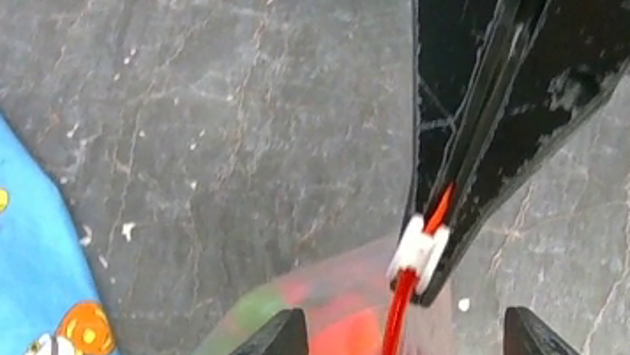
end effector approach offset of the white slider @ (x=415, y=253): 1.9 centimeters
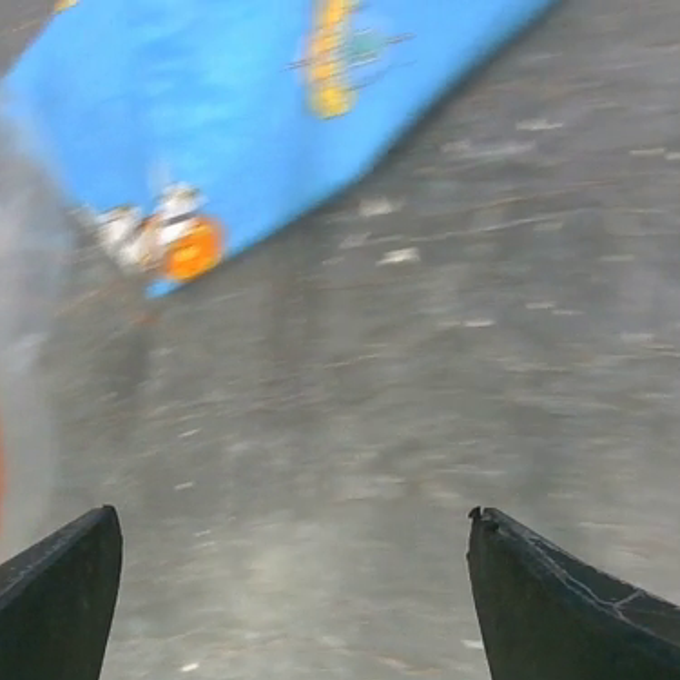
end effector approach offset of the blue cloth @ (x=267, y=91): 24.1 centimeters
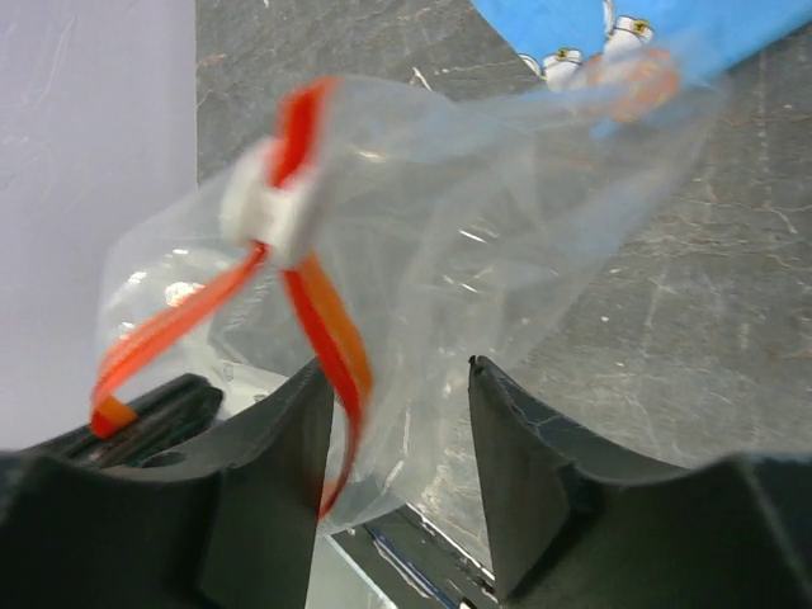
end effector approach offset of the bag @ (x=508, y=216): 14.3 centimeters
